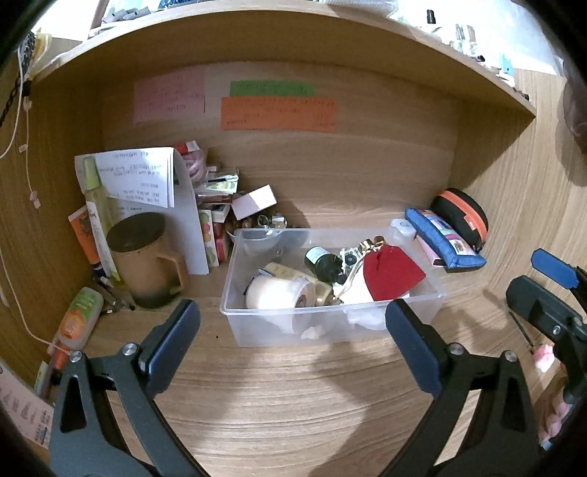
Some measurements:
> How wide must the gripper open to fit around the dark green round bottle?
1.6 inches.
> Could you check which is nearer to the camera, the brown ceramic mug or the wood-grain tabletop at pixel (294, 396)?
The wood-grain tabletop.
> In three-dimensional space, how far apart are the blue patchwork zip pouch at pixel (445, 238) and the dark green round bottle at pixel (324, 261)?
10.1 inches.
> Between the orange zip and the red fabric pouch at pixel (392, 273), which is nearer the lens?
The red fabric pouch.
